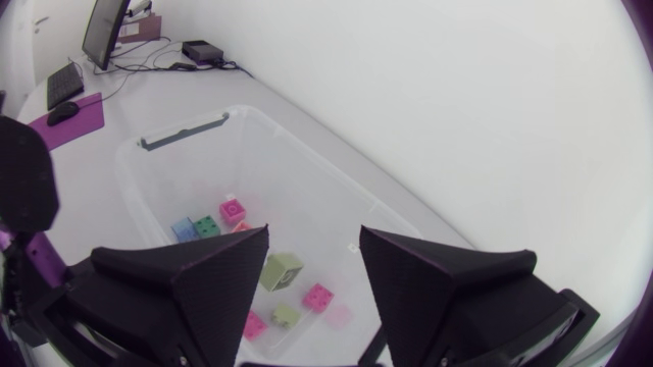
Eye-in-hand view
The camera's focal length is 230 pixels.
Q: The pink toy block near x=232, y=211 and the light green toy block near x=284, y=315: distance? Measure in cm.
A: 18.1
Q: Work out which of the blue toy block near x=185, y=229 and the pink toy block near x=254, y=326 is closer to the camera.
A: pink toy block
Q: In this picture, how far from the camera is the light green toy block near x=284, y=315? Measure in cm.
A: 24.0
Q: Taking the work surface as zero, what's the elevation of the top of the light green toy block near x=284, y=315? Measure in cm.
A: 3.7
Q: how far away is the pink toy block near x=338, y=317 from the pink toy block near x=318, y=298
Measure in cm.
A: 4.8
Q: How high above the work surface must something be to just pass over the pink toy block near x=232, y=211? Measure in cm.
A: 2.5
